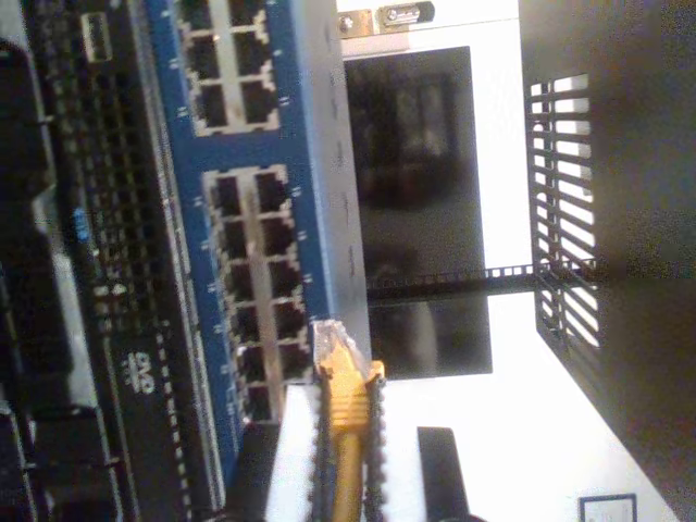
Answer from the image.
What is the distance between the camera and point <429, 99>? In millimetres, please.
Approximately 2741 mm.

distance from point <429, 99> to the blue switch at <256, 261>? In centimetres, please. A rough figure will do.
About 263 cm apart.

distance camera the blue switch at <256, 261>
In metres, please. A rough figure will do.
0.21 m from the camera.

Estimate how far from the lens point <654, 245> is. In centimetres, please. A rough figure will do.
Around 33 cm.

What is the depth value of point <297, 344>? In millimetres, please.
Roughly 219 mm.

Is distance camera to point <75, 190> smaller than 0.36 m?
yes

